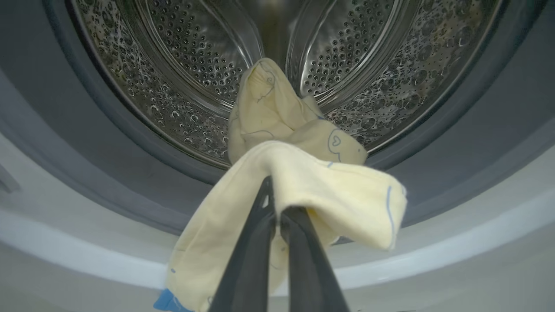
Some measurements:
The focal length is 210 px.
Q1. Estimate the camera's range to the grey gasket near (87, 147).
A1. 12.5cm.

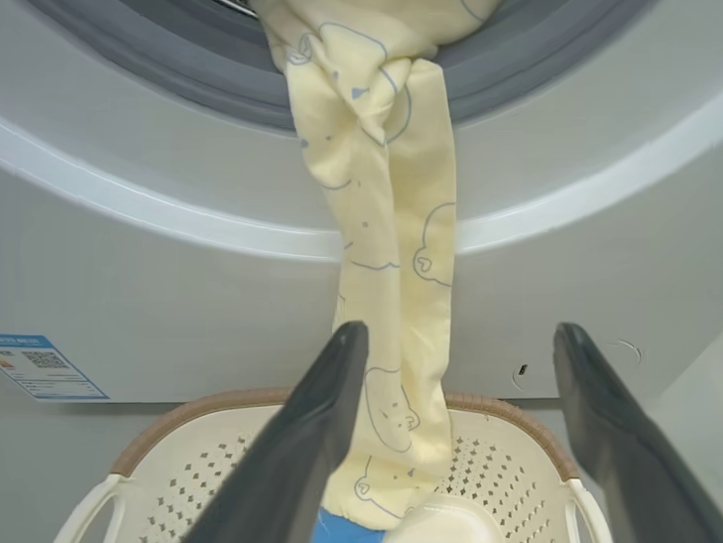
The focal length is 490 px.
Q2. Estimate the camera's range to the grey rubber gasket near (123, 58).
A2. 23.5cm.

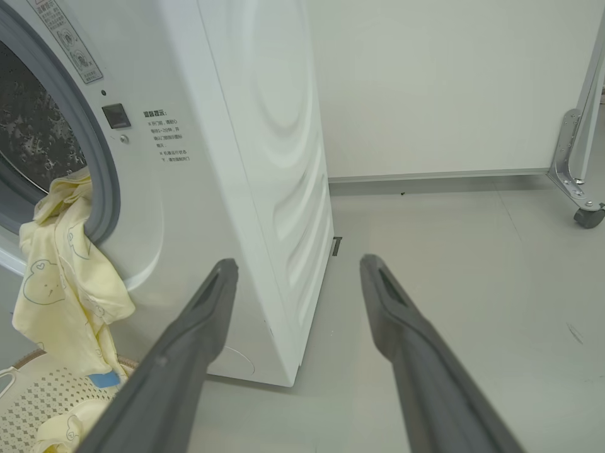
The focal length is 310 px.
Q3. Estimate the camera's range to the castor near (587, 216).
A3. 72.8cm.

